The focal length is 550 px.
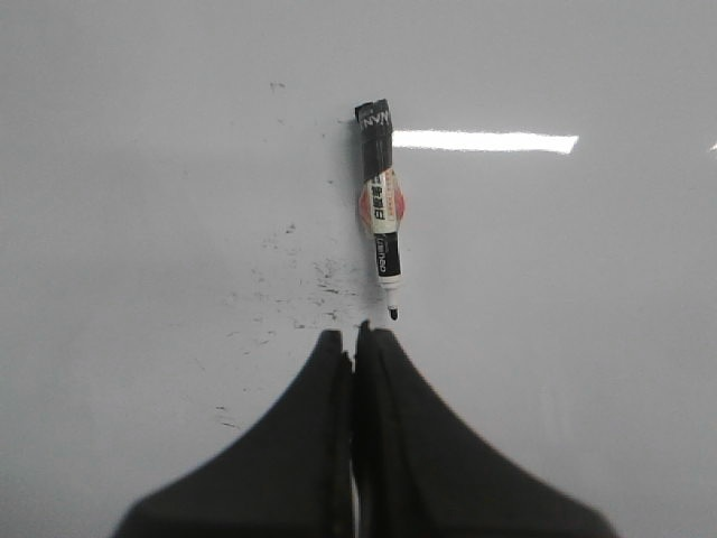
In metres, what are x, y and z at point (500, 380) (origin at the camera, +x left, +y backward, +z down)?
(-0.097, -0.380, 0.094)

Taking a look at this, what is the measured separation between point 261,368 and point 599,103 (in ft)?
0.925

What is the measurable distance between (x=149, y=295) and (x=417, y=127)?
0.691 ft

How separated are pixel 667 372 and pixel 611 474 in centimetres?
8.3

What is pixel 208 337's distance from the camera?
37.7 cm

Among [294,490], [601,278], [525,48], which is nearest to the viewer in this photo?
[294,490]

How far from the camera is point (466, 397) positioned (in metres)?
0.382

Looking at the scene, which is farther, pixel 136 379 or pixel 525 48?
pixel 136 379

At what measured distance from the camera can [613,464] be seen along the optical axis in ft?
1.279

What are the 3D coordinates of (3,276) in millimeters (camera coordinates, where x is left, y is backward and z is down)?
(239, -372, 22)

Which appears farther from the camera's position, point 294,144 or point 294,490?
point 294,144

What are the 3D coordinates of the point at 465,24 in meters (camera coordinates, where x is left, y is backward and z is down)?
(-0.065, -0.341, -0.136)

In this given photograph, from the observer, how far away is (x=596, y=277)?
1.211 feet

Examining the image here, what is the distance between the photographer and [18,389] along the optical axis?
38.4 centimetres

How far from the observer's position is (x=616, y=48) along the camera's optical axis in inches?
13.53

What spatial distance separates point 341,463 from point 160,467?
1.216 feet

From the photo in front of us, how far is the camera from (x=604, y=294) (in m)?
0.371

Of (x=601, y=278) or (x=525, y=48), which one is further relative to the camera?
(x=601, y=278)

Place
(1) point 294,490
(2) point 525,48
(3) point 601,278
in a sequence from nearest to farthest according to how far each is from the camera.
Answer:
(1) point 294,490, (2) point 525,48, (3) point 601,278

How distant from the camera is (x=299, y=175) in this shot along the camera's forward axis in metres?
0.358

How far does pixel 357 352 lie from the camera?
0.399 feet

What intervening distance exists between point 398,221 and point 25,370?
276mm

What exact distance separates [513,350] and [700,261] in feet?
0.445
